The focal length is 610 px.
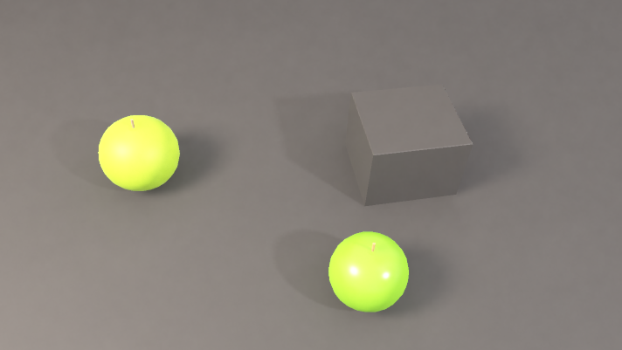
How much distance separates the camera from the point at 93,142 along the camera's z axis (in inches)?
27.16

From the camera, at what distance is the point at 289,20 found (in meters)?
0.865

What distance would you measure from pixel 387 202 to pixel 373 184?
0.122ft

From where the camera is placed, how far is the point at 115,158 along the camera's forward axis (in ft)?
1.954

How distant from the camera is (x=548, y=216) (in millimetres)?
644

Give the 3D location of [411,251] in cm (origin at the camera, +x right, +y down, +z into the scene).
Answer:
(10.0, 7.7, 60.7)

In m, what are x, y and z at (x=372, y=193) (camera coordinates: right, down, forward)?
(0.064, 0.019, 0.628)

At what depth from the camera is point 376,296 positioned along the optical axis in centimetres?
51.8

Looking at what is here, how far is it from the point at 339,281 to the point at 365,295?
0.026 meters

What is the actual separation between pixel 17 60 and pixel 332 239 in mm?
474

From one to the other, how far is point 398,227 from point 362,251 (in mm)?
112

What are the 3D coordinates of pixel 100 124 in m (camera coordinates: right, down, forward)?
(-0.242, -0.058, 0.710)

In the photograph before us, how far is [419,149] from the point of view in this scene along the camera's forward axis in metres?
0.591

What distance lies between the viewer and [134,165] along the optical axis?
59.6 centimetres

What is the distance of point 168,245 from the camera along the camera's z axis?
602 mm

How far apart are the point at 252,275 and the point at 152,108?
265 millimetres

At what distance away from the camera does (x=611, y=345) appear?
1.791 ft

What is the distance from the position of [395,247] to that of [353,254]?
40mm
